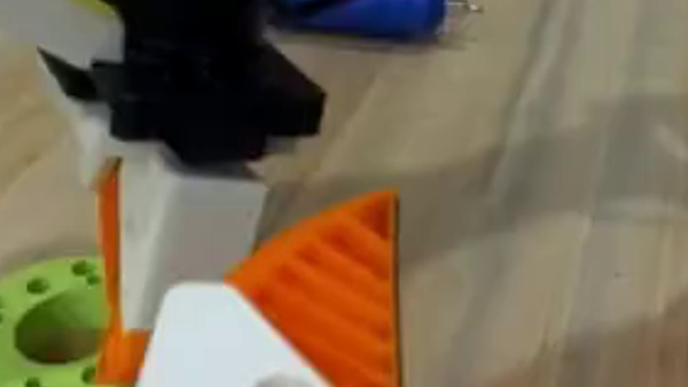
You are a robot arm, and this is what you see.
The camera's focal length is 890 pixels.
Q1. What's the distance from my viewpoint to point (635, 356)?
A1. Depth: 14.9 inches.

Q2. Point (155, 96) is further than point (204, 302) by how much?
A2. 3.7 inches farther.

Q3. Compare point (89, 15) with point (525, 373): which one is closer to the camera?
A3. Point (89, 15), I think.

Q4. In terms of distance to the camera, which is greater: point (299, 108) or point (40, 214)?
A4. The more distant is point (40, 214).

